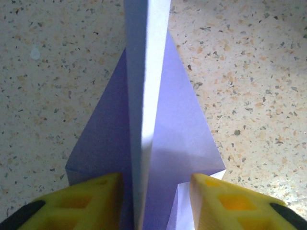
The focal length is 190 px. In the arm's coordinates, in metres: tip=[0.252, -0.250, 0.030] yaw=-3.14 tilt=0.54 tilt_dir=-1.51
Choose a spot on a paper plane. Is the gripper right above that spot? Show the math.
Paper plane: at (167, 134)
Where the gripper would land: (156, 180)
Offset right in the picture ≈ 0.006 m
Offset up in the picture ≈ 0.024 m
Picture right, in the arm's axes = (cos(yaw), sin(yaw)) = (cos(-3.14), sin(-3.14)) = (-1.000, -0.002)
Picture up, in the arm's axes = (-sin(yaw), cos(yaw)) = (0.002, -1.000)
Move = offset right * picture right + offset up * picture up = 0.006 * (-1.000, -0.002) + 0.024 * (0.002, -1.000) = (-0.006, -0.024) m
Target = tip + move = (0.252, -0.250) + (-0.006, -0.024) = (0.246, -0.274) m
Distance to move = sqrt((-0.006)^2 + (-0.024)^2) = 0.025 m
Lined up (within 0.02 m)? 0.025 >= 0.02, so no
